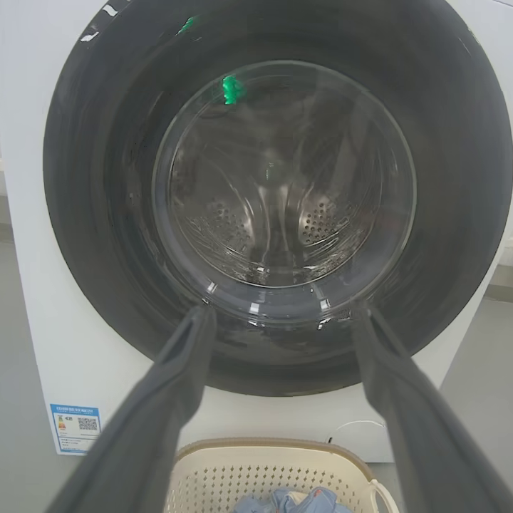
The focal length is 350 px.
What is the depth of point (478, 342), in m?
1.134
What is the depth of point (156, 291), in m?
0.411
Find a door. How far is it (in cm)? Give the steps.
Position in the image: (464, 171)
Edges: (46, 198), (510, 198)
Size in pixels = 510 - 46 = 464 px
Actual size ~ 48.0 cm
Depth = focal length * actual size / size in pixels = 350 * 48.0 / 464 = 36.2 cm
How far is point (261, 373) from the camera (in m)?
0.459
